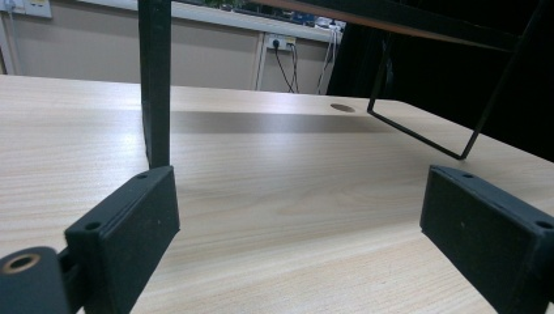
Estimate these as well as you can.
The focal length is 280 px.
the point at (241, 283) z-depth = 6.9 inches
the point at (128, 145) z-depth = 12.9 inches
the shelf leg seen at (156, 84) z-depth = 8.3 inches
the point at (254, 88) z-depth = 65.0 inches
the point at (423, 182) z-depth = 13.7 inches
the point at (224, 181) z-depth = 11.0 inches
